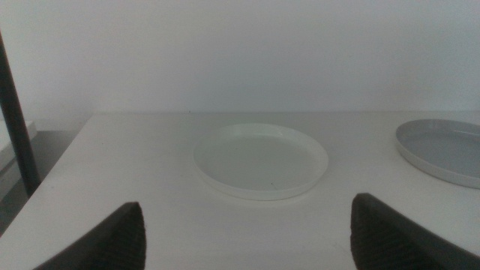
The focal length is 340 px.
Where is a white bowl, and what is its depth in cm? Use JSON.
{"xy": [261, 159], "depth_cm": 48.6}
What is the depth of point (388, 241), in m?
0.092
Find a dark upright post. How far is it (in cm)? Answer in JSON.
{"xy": [16, 119], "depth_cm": 39.4}
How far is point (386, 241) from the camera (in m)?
0.094
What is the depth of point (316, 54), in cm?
61.5
